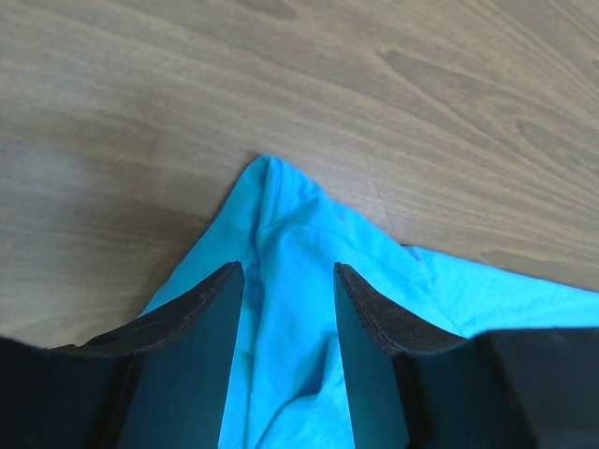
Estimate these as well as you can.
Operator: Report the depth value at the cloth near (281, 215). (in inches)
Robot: 6.8 inches
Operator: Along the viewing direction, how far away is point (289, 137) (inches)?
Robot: 7.1 inches
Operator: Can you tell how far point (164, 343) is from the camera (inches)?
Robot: 2.7 inches
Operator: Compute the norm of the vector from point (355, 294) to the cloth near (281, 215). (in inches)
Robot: 3.0 inches
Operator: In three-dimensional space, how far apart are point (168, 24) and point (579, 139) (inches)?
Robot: 12.1 inches
